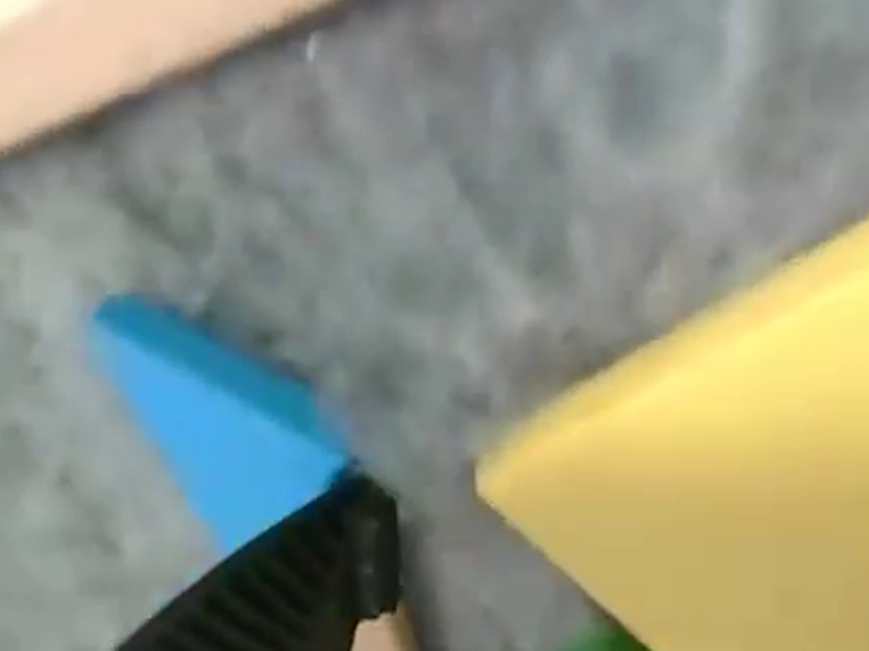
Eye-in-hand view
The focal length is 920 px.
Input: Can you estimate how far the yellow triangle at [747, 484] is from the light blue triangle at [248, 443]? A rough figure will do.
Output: ~57 mm
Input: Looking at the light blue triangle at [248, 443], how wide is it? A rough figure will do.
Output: ~17 mm
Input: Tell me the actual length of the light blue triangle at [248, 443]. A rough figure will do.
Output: ~30 mm
